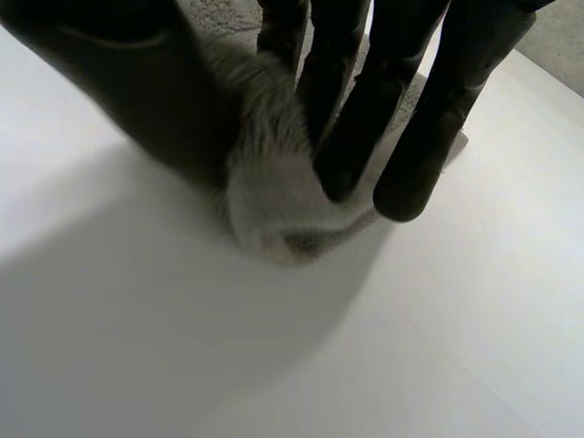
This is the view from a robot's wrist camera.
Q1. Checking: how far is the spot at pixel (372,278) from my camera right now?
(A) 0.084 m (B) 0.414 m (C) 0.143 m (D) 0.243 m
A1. C

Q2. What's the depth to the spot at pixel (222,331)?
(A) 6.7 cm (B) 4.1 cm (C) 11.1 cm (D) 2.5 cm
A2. C

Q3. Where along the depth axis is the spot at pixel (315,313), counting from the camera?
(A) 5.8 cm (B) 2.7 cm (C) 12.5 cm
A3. C

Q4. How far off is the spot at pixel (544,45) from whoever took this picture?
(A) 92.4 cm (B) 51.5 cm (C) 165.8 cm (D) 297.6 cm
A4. B

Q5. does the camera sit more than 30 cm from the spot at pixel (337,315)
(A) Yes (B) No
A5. B

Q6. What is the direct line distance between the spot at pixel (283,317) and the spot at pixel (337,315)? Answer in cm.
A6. 1.9 cm

